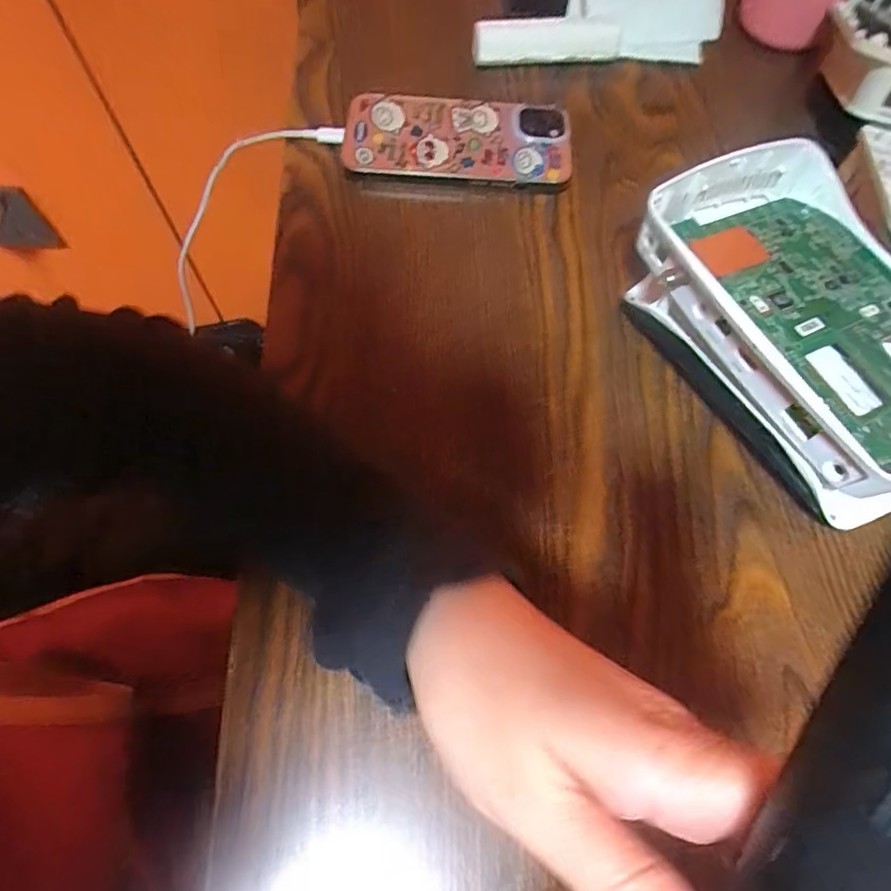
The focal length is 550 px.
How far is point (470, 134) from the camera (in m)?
0.339
